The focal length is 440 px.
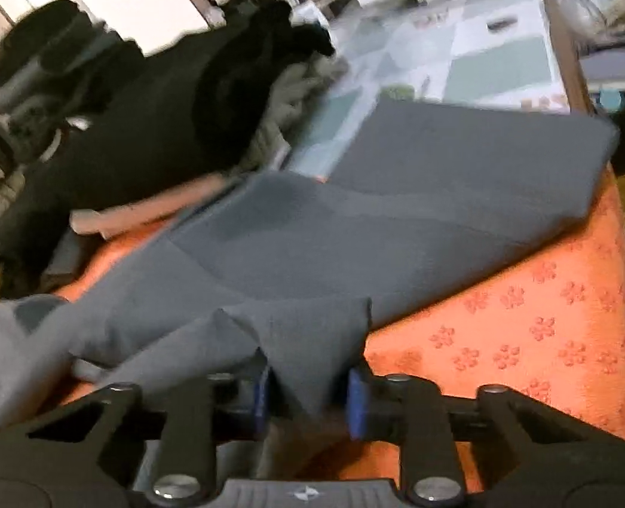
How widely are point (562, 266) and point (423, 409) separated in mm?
145

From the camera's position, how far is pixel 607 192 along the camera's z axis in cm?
21.4

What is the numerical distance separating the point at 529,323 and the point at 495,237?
50mm

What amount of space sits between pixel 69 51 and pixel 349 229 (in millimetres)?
584

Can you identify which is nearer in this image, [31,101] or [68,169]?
[68,169]

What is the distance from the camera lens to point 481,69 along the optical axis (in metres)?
0.361

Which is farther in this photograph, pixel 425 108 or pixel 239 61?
pixel 239 61

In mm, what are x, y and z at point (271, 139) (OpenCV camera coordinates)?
(-40, -111, 422)

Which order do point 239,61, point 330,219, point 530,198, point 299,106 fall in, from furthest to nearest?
point 299,106, point 239,61, point 330,219, point 530,198

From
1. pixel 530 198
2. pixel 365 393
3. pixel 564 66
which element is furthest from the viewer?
pixel 564 66

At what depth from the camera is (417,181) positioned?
0.268 m

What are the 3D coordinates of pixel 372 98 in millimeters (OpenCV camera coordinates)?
(60, -154, 422)

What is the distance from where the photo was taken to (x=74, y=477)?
2.09 inches

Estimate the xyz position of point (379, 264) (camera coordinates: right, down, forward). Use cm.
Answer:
(3.5, 0.5, 23.3)

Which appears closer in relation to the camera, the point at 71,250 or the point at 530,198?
the point at 530,198

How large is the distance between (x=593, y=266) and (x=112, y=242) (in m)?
0.501

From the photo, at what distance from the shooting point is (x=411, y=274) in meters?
0.218

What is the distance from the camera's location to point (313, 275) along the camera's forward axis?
0.825 ft

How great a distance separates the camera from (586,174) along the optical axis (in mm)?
205

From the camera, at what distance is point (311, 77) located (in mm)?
510

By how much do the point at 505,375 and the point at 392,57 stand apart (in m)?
0.421

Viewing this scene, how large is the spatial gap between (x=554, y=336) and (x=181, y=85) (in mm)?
339

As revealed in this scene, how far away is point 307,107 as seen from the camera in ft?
1.603
